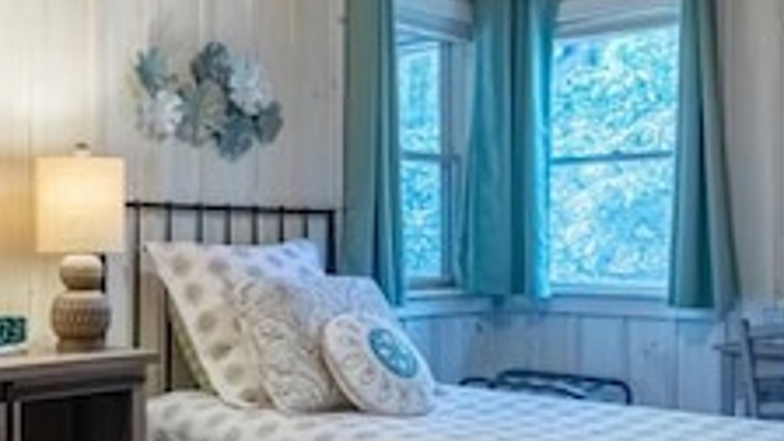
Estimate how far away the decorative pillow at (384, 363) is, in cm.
298.9
